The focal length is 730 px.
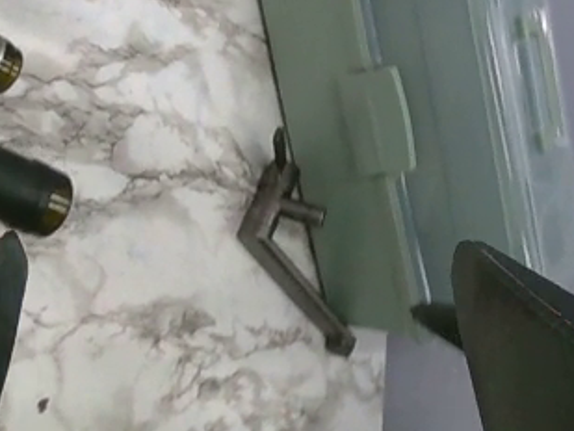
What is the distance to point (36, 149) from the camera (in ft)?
1.548

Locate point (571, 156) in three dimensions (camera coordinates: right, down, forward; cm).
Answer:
(27.6, -5.7, 71.1)

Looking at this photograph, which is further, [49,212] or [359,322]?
[359,322]

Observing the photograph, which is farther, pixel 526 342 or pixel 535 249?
pixel 535 249

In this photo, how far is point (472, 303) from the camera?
0.140m

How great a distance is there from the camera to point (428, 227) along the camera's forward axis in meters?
0.638

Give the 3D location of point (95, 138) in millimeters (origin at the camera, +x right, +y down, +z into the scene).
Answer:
(-136, -55, 511)

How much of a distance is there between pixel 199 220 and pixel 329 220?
0.474 feet

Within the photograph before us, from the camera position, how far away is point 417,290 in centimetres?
65.2

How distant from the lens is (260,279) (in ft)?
2.158

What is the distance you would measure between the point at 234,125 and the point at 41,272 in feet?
0.760

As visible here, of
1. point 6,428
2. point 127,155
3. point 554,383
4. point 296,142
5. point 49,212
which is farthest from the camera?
point 296,142

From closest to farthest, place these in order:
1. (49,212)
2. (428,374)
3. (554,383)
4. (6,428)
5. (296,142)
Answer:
1. (554,383)
2. (49,212)
3. (6,428)
4. (296,142)
5. (428,374)

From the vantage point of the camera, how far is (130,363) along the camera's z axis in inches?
20.88

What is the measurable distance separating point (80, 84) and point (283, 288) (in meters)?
0.276

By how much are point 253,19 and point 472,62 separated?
20.9 centimetres

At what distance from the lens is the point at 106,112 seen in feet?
1.706

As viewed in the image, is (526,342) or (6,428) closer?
(526,342)

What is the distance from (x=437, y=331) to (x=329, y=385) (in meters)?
0.338

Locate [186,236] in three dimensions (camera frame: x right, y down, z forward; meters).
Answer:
(-0.080, 0.017, 0.583)

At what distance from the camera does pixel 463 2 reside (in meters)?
0.570

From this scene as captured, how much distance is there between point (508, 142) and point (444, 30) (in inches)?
4.07

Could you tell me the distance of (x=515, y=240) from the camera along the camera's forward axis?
0.604m
